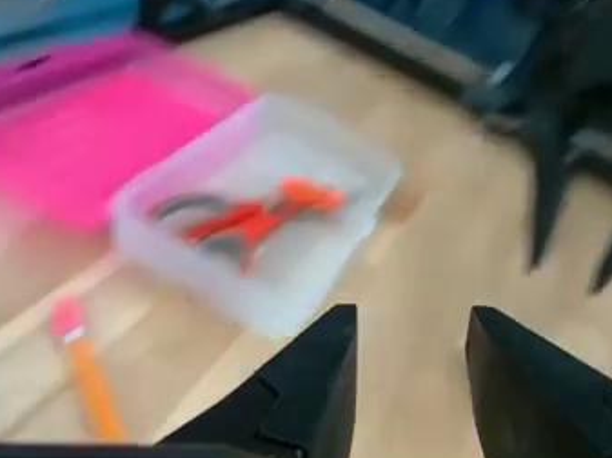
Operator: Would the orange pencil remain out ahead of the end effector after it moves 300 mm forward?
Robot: No
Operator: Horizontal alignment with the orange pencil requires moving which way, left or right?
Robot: left
